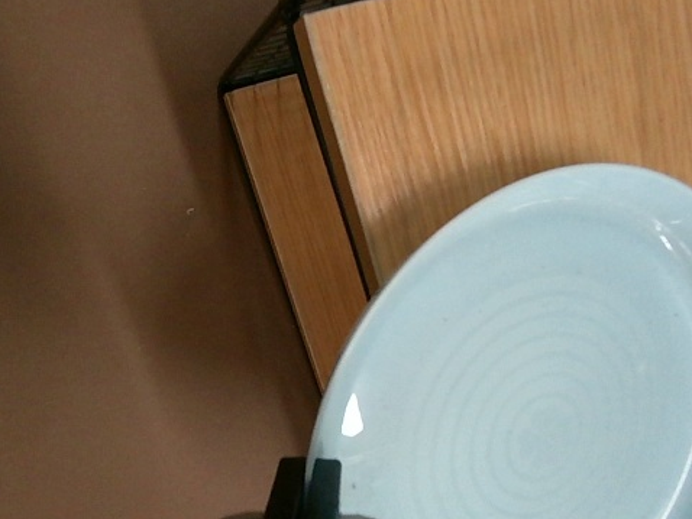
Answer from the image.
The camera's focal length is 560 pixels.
| extra camera distance point (58, 96) compared to point (485, 190) (cm) | 9.6 |
| shallower of the pale blue plate at (565, 389) and point (177, 502) | pale blue plate at (565, 389) |
| distance from camera to point (99, 265) (cm) | 29.0 |
| farthest of point (206, 114) and point (587, 44) | point (206, 114) |
| point (601, 44) depth (cm) | 19.0 |
